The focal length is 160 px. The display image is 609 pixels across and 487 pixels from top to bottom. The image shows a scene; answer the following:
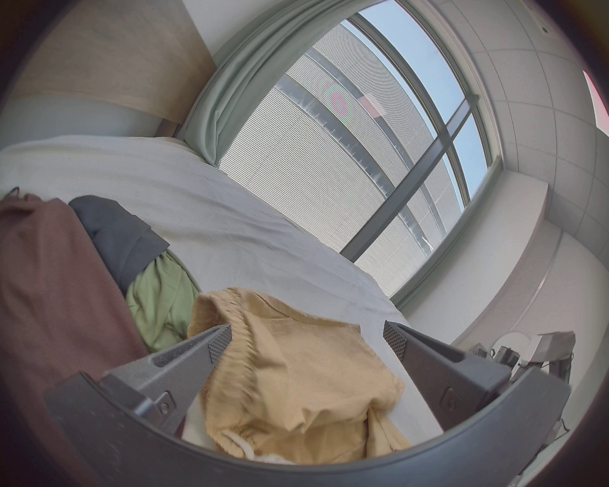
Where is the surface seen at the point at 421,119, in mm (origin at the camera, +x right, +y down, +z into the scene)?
(1095, -1156, 1091)

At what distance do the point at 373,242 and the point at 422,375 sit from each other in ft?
4.902

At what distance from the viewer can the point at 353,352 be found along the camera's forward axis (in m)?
0.338

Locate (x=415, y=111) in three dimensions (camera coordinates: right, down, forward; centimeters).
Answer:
(100.5, -119.3, 104.3)

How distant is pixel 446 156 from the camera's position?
1.229m

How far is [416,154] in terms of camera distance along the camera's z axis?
4.103 feet

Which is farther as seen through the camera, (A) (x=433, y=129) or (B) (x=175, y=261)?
(A) (x=433, y=129)

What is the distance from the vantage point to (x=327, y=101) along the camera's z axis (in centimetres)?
88.4

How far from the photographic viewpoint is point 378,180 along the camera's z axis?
50.85 inches

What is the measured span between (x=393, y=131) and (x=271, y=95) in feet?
3.277

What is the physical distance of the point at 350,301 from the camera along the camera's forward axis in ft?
1.992

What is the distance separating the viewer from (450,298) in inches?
55.93

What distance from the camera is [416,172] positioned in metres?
1.264

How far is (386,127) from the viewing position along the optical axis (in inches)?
42.13

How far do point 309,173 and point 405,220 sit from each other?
1.033m

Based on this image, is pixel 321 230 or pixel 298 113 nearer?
pixel 298 113

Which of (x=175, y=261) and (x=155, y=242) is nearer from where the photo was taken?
(x=155, y=242)

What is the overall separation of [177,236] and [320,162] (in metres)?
1.068

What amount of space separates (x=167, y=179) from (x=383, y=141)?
143.7cm

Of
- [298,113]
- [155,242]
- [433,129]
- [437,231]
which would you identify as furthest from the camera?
[437,231]

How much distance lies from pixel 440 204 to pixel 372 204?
0.894 metres

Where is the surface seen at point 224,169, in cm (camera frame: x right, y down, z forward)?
(-50.4, -47.3, 93.0)

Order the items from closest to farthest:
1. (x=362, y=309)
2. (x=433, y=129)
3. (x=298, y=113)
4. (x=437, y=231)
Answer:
1. (x=362, y=309)
2. (x=298, y=113)
3. (x=433, y=129)
4. (x=437, y=231)
